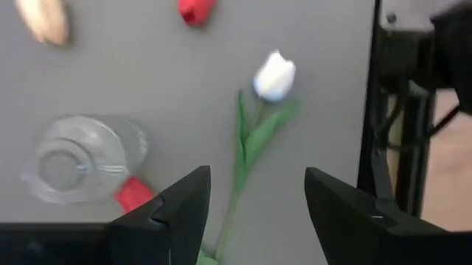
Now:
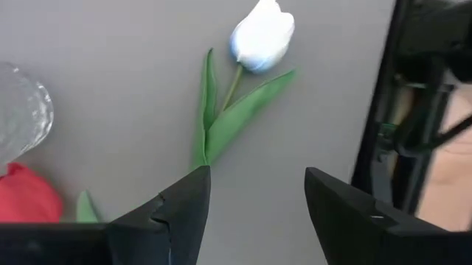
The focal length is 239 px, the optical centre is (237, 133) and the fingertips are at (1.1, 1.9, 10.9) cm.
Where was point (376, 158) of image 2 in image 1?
[374, 153]
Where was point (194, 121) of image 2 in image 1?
[235, 140]
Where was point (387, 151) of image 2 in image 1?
[383, 148]
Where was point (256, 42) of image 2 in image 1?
[270, 82]
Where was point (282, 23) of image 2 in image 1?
[286, 68]
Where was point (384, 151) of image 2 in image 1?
[381, 148]
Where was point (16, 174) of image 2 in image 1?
[132, 182]
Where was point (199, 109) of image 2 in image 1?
[236, 131]
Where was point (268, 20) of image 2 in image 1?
[276, 67]
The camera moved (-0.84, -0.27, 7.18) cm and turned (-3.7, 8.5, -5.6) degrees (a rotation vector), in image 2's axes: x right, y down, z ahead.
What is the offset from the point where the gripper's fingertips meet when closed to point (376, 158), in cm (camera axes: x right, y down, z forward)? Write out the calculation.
In image 1: (374, 153)
Lens distortion: small
With the camera's turn undone = (374, 153) rotated by (3.7, -8.5, 5.6) degrees = (328, 147)
Parallax in x = 328 - 376 = -48 px
Pixels from centre = 328 - 237 = 91 px
Depth = (focal length * move right - pixels from centre * move ahead) / parallax = (239 * (-0.84) - 91 * 7.18) / (-48) = (-200.76 - 653.38) / (-48) = -854.14 / (-48) = 17.8 cm
Right of the camera = (x - centre x) * depth / focal length = (376 - 237) * 17.8 / 239 = 10.4 cm
Down from the camera = (y - centre y) * depth / focal length = (158 - 133) * 17.8 / 239 = 1.9 cm
Offset = (right, down, depth) - fingertips = (10.4, 1.9, 17.8) - (1.1, 1.9, 10.9) = (9.3, 0.0, 6.9) cm
If I closed now, would that point be between the fingertips? no
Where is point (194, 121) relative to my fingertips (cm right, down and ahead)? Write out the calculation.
In image 1: (235, 140)
Lens distortion: small
With the camera's turn undone = (235, 140) rotated by (3.7, -8.5, 5.6) degrees = (199, 123)
Parallax in x = 199 - 194 = 5 px, too small to triangulate
Depth: about 16.7 cm
Right of the camera = (x - centre x) * depth / focal length = (194 - 237) * 16.7 / 239 = -3.0 cm
Down from the camera = (y - centre y) * depth / focal length = (121 - 133) * 16.7 / 239 = -0.8 cm
Offset = (right, down, depth) - fingertips = (-3.0, -0.8, 16.7) - (1.1, 1.9, 10.9) = (-4.1, -2.7, 5.8) cm
If I closed now, would that point be between the fingertips? no
